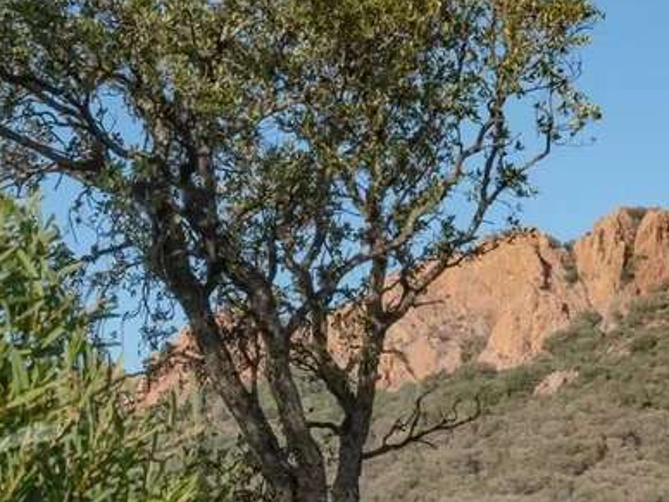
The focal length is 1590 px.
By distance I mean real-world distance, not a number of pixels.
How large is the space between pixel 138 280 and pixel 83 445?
9725 mm

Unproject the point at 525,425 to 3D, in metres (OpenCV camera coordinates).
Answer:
(9.28, 8.53, 77.20)

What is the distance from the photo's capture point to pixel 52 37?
17.2 metres

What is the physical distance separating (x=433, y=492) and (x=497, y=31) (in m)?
50.9

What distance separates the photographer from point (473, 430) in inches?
3073

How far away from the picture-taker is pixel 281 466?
54.3ft

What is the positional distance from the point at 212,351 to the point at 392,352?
93.8 inches

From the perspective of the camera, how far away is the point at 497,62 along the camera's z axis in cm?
1851

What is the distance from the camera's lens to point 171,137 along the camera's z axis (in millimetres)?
17284

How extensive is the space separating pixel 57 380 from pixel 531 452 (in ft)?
216

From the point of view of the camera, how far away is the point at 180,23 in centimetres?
1701

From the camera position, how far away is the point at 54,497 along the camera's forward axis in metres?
7.55

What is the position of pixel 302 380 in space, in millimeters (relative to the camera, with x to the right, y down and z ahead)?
(-364, 1567, 19496)

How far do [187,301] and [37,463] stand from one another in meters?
9.51

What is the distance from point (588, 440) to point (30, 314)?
66.4m

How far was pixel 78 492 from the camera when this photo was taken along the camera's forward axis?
7623mm

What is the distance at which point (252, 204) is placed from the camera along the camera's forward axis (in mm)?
17005

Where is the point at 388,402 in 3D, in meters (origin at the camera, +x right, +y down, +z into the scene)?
(2.32, 6.42, 67.49)
